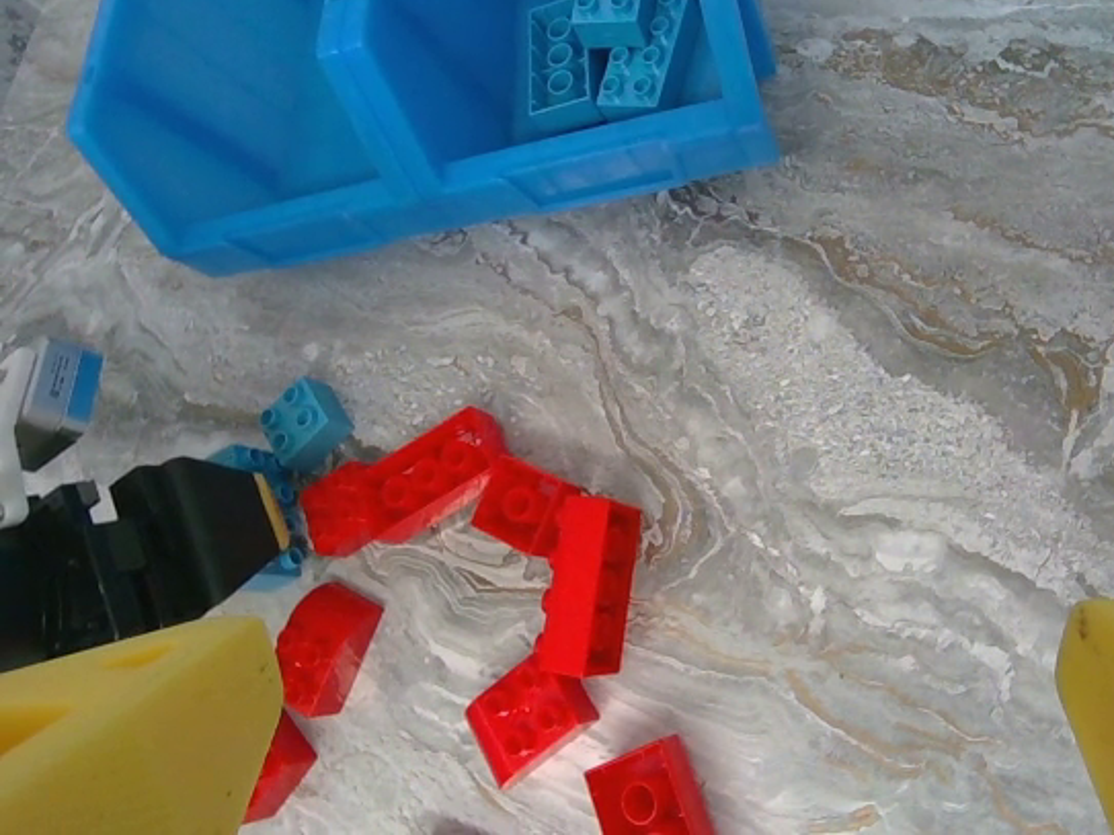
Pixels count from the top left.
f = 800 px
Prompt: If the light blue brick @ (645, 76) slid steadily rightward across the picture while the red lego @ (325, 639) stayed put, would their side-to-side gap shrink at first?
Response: no

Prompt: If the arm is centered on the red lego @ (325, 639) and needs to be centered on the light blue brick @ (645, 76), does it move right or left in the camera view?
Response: right

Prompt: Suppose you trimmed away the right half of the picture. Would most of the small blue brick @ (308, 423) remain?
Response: yes

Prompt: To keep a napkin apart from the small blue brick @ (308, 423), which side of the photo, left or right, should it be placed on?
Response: right

